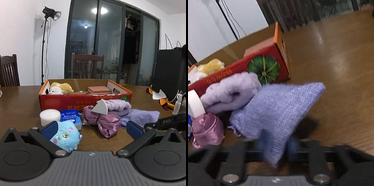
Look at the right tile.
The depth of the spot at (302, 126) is 181 mm.
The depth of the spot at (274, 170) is 146 mm.
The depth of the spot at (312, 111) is 193 mm.
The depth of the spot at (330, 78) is 232 mm.
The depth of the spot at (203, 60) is 479 mm.
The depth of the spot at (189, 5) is 1235 mm.
